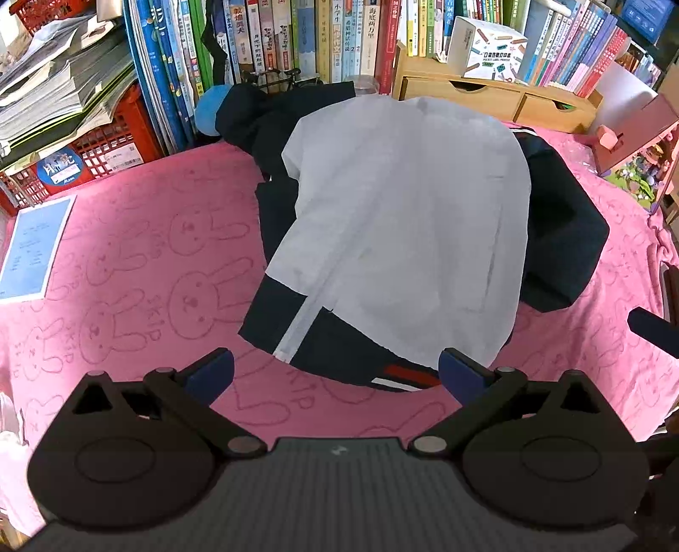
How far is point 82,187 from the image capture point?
342 millimetres

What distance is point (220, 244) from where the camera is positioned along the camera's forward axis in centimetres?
31.0

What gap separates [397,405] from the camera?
244 mm

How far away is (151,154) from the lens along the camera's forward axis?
0.35 metres

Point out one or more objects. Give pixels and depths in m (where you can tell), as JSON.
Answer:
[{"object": "blue printed sheet", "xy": [33, 249]}, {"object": "pink bunny-print blanket", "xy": [140, 263], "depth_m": 0.293}, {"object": "red crate", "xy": [106, 148], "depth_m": 0.314}]

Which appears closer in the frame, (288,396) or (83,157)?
(288,396)

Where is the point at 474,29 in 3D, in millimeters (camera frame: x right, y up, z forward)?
(179, 335, 302)

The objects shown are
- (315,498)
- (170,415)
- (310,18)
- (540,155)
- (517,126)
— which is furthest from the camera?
(517,126)

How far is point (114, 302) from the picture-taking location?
0.880ft

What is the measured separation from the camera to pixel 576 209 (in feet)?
0.74

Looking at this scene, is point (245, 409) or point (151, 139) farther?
point (151, 139)

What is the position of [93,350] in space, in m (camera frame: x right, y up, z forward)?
(-0.252, -0.074, 0.240)

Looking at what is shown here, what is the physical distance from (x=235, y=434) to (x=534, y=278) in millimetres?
316

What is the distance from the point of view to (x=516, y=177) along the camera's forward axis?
0.757ft

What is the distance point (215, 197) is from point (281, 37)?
0.23 m

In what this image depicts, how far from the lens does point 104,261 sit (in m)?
0.29

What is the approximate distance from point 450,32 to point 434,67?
7.4cm

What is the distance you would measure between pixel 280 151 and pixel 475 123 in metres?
0.19
